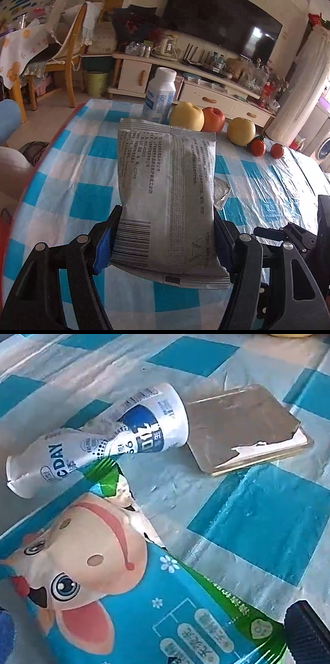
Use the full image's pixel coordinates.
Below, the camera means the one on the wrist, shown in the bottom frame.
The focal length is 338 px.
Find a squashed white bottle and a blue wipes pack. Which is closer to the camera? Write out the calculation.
Squashed white bottle: pixel (97, 440), depth ≈ 14.4 cm
Blue wipes pack: pixel (147, 638), depth ≈ 10.1 cm
Depths: 10.1 < 14.4
Closer to the camera: blue wipes pack
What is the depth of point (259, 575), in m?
0.132
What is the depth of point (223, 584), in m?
0.132
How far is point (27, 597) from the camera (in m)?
0.108
